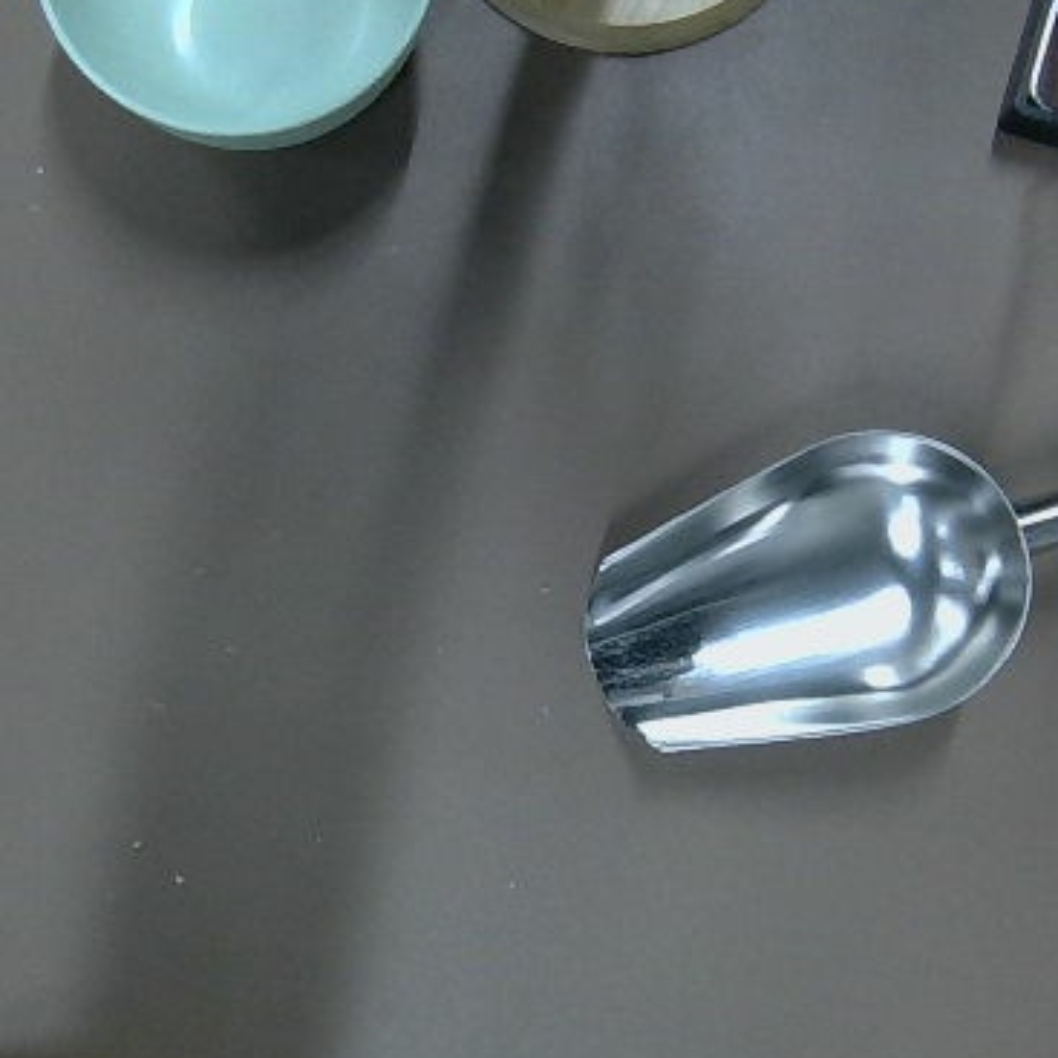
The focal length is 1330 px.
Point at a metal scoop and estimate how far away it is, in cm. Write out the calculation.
Position in the image: (848, 589)
Endpoints: (933, 440), (967, 697)
Size in the image = sqrt((967 - 933)**2 + (697 - 440)**2) = 259 px
Real size ~ 8.6 cm
Distance from the camera = focal length * real size / size in the image = 1330 * 8.6 / 259 = 44.2 cm
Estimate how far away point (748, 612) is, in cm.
46.0
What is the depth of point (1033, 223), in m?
0.49
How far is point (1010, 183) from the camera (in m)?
0.49
